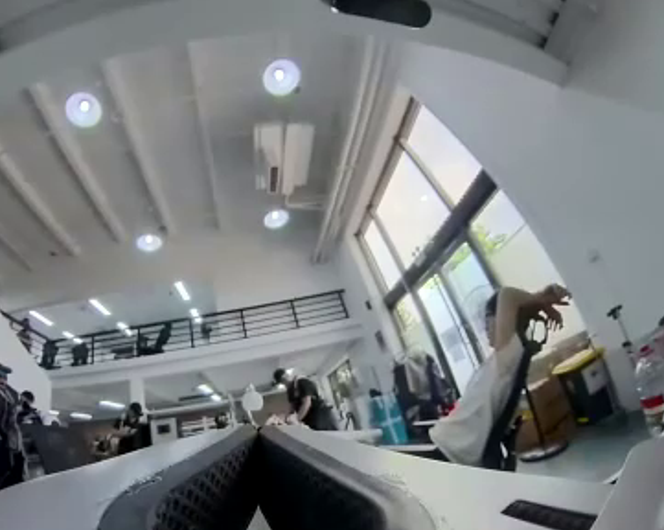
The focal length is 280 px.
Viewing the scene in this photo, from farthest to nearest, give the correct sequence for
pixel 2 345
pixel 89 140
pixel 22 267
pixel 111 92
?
1. pixel 22 267
2. pixel 89 140
3. pixel 111 92
4. pixel 2 345

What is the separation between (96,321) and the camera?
4483mm

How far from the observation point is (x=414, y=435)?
3.84 m

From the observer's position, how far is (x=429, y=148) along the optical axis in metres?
3.98

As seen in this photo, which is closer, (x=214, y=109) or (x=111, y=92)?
(x=111, y=92)

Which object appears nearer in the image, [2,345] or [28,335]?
[2,345]

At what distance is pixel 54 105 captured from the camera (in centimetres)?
255.3

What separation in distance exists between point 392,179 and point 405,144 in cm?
72.6

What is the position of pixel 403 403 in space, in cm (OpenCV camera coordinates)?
(120.6, 212.5, 417.0)

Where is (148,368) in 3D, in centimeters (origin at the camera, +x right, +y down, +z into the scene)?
(-345.5, 202.4, 430.3)

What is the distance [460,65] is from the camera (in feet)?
8.84

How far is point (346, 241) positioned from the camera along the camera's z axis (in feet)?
20.30

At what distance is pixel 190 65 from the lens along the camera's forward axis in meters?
3.20

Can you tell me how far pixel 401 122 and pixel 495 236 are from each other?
218.7 centimetres

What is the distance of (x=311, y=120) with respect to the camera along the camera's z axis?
182.81 inches

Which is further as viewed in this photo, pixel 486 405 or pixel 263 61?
pixel 263 61

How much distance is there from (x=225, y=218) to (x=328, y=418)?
456.4cm

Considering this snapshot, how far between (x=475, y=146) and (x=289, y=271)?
14.366ft

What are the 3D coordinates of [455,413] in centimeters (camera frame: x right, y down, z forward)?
(55.1, 60.4, 110.4)

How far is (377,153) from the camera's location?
15.074 feet

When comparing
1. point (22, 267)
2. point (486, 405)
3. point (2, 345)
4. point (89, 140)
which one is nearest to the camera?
point (486, 405)

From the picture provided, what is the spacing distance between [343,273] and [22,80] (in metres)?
6.09

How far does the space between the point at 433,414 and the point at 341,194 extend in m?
3.99
